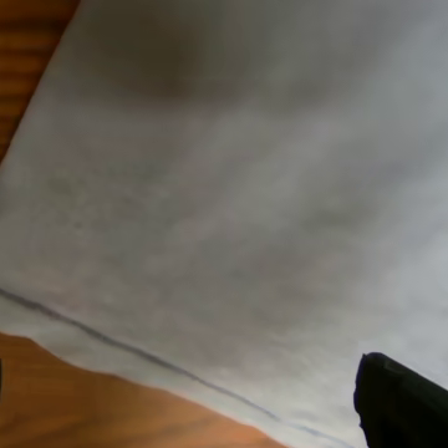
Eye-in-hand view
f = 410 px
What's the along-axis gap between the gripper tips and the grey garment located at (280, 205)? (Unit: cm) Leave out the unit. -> 3.6
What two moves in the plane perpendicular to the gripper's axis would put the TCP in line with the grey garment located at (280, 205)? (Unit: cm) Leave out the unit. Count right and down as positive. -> (3.0, -2.6)
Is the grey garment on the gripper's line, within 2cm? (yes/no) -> No.
